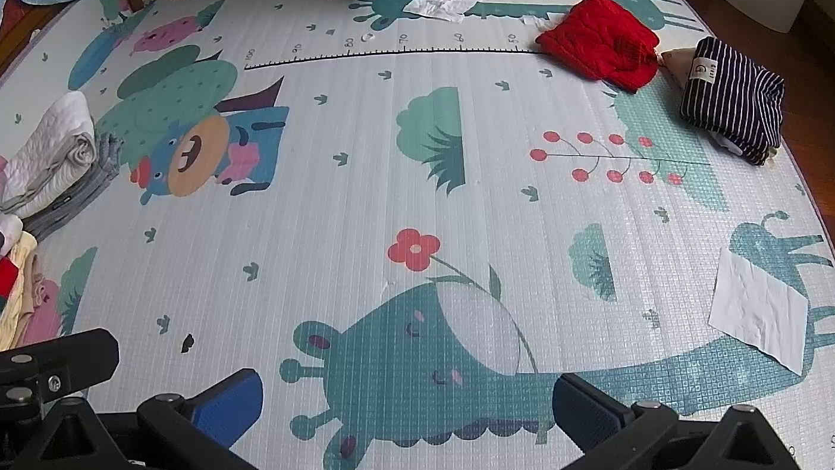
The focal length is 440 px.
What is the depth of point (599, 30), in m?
0.636
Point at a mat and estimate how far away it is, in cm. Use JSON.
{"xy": [355, 201], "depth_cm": 55.7}
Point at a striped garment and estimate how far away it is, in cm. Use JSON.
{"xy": [733, 100], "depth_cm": 53.8}
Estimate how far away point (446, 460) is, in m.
0.404
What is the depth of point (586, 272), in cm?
49.1
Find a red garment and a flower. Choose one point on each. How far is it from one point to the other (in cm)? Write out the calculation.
Red garment: at (599, 38), depth ≈ 63.7 cm
Flower: at (414, 249), depth ≈ 51.9 cm
Difference across the image ≈ 49.2 cm
Depth difference = 63.7 − 51.9 = 11.8 cm
Distance = √(difference across the image² + depth difference²) = √(49.2² + 11.8²) = 50.6 cm
